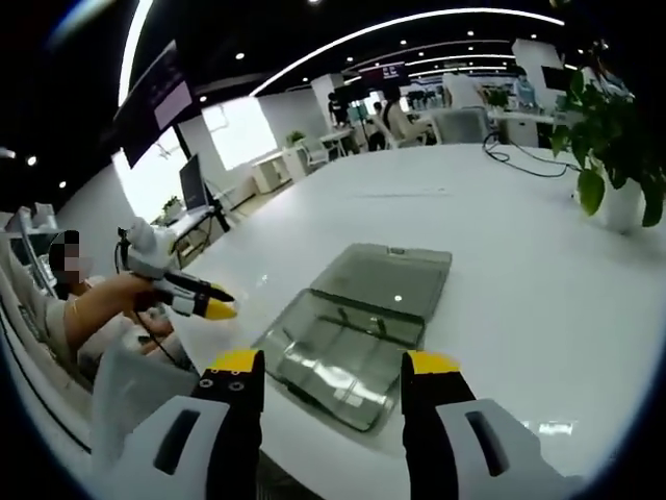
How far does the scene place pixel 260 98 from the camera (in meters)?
4.345

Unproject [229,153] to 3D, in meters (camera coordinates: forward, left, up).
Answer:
(4.257, 2.385, 2.306)

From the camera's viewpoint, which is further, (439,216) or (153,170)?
(153,170)

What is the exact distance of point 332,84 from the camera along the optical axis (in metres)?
4.233

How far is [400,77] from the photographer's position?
191.7 cm

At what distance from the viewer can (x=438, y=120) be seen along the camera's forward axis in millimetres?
1378

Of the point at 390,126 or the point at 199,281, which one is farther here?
the point at 390,126

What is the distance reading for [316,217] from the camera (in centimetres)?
58.9

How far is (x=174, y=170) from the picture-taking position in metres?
3.357

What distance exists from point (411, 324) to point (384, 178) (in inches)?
22.58

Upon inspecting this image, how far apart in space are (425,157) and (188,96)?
3.059ft

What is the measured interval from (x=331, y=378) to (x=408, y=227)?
0.982 ft

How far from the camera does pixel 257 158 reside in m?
4.724

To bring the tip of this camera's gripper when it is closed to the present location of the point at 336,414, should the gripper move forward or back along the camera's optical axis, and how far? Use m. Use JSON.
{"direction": "forward", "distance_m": 0.049}

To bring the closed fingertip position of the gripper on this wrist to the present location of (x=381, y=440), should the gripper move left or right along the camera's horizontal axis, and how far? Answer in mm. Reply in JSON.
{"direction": "right", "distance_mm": 38}

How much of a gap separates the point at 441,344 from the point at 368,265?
150 millimetres

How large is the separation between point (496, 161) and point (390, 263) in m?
0.614

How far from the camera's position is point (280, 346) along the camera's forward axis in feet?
0.828

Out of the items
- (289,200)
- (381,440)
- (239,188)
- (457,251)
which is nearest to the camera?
(381,440)

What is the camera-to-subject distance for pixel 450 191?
46.4 cm

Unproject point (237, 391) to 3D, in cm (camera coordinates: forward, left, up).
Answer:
(6.6, 3.7, -5.2)

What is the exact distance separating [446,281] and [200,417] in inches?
11.48

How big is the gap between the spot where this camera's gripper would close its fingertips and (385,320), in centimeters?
10.8

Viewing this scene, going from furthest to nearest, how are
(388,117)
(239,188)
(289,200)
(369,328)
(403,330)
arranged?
1. (239,188)
2. (388,117)
3. (289,200)
4. (369,328)
5. (403,330)

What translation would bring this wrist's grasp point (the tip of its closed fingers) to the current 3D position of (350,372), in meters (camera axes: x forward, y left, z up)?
(0.085, -0.014, -0.064)

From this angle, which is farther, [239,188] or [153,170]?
[239,188]

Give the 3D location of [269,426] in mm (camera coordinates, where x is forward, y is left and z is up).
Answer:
(178, 70, -187)
